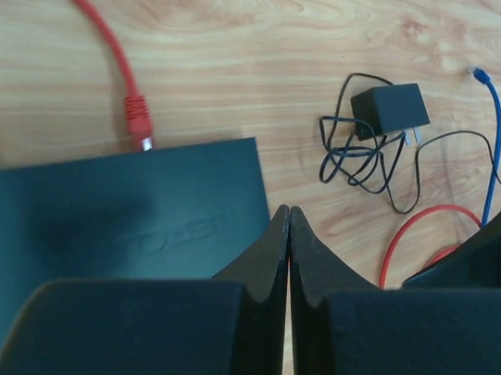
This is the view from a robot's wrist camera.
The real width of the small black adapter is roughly 0.04 metres.
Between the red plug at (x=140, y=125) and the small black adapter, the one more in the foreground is the red plug.
